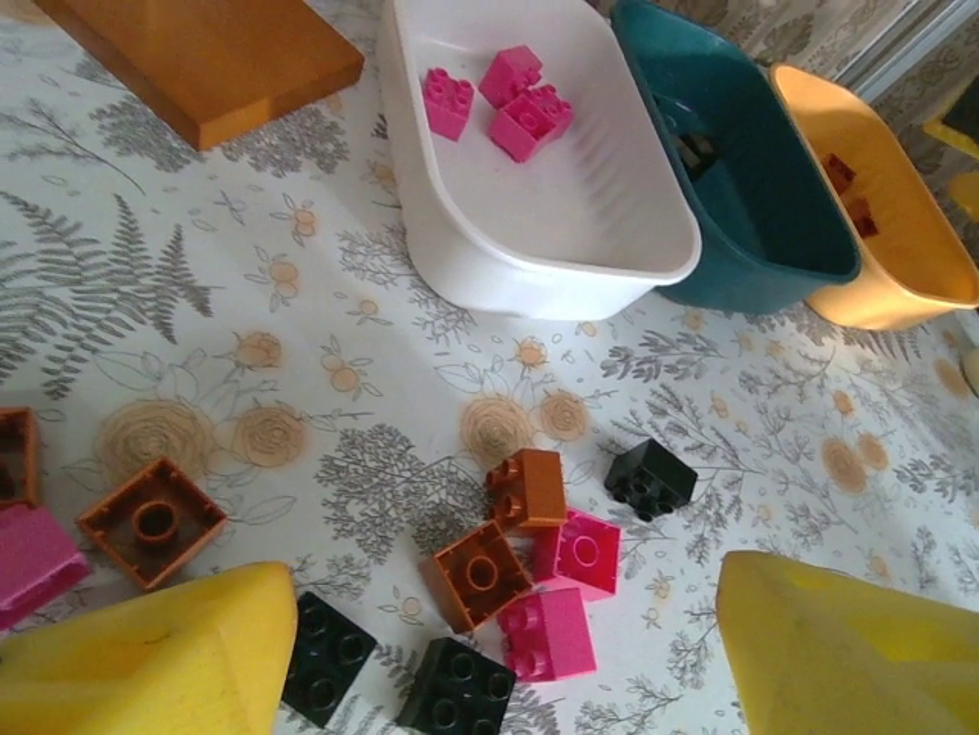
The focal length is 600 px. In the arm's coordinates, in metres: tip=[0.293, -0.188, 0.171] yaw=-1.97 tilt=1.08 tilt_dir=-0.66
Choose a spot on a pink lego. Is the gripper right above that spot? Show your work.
Pink lego: pixel (545, 627)
Going straight down, the gripper lands at: (326, 671)
Gap right in the picture ≈ 0.077 m
Gap up in the picture ≈ 0.017 m
Picture right, in the arm's axes = (cos(yaw), sin(yaw)) = (cos(-1.97), sin(-1.97)) = (-0.389, -0.921)
Picture up, in the arm's axes = (-sin(yaw), cos(yaw)) = (0.921, -0.389)
Move = gap right × picture right + gap up × picture up = 0.077 × (-0.389, -0.921) + 0.017 × (0.921, -0.389) = (-0.014, -0.078) m
New position = tip + move = (0.293, -0.188) + (-0.014, -0.078) = (0.279, -0.266) m
Distance to move = √((-0.014)² + (-0.078)²) = 0.079 m
Lined up (within 0.02 m)? 0.079 ≥ 0.02, so no
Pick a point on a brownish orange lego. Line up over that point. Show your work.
Brownish orange lego: pixel (155, 524)
Going straight down, the gripper lands at: (326, 671)
Gap right in the picture ≈ -0.063 m
Gap up in the picture ≈ 0.042 m
Picture right, in the arm's axes = (cos(yaw), sin(yaw)) = (cos(-1.97), sin(-1.97)) = (-0.389, -0.921)
Picture up, in the arm's axes = (-sin(yaw), cos(yaw)) = (0.921, -0.389)
Move = gap right × picture right + gap up × picture up = -0.063 × (-0.389, -0.921) + 0.042 × (0.921, -0.389) = (0.063, 0.042) m
New position = tip + move = (0.293, -0.188) + (0.063, 0.042) = (0.356, -0.146) m
Distance to move = √(0.063² + 0.042²) = 0.076 m
Already lined up (within 0.02 m)? 0.076 ≥ 0.02, so no
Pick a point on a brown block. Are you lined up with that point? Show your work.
Brown block: pixel (219, 68)
Going straight down, the gripper lands at: (326, 671)
Gap right in the picture ≈ -0.096 m
Gap up in the picture ≈ 0.270 m
Picture right, in the arm's axes = (cos(yaw), sin(yaw)) = (cos(-1.97), sin(-1.97)) = (-0.389, -0.921)
Picture up, in the arm's axes = (-sin(yaw), cos(yaw)) = (0.921, -0.389)
Move = gap right × picture right + gap up × picture up = -0.096 × (-0.389, -0.921) + 0.270 × (0.921, -0.389) = (0.286, -0.017) m
New position = tip + move = (0.293, -0.188) + (0.286, -0.017) = (0.579, -0.205) m
Distance to move = √(0.286² + (-0.017)²) = 0.287 m
Lined up (within 0.02 m)? 0.287 ≥ 0.02, so no
